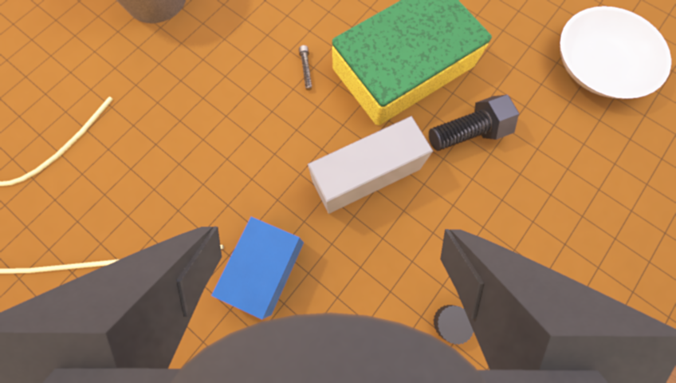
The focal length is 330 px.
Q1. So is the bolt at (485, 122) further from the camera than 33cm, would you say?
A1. nope

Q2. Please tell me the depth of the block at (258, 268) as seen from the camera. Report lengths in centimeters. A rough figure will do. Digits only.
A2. 23

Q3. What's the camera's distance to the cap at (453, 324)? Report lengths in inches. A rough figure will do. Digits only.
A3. 9

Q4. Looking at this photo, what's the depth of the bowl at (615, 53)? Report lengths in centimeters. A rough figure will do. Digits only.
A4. 30

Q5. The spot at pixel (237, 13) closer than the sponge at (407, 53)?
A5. nope

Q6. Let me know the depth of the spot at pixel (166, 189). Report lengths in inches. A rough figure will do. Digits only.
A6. 11

